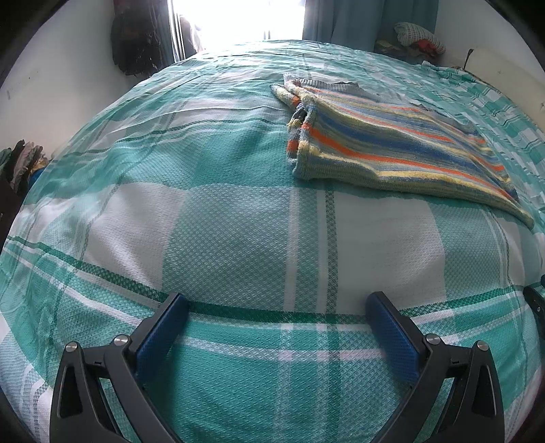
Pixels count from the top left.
For this image, determine the depth of the point at (x=392, y=147).

0.155 meters

Between the point at (x=392, y=147) and the spot at pixel (x=128, y=199), how far is it?

0.221 meters

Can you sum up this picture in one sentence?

A robot or hand-held gripper's fingers reach over a bed with a teal and white covering, on which lies a folded piece of multicoloured fabric.

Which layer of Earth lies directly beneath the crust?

The mantle

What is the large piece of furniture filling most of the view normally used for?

It is normally used for sleeping on.

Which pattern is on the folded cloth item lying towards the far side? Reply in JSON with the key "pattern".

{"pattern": "stripes"}

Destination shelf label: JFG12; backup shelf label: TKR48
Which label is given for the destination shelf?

The destination shelf label is JFG12.

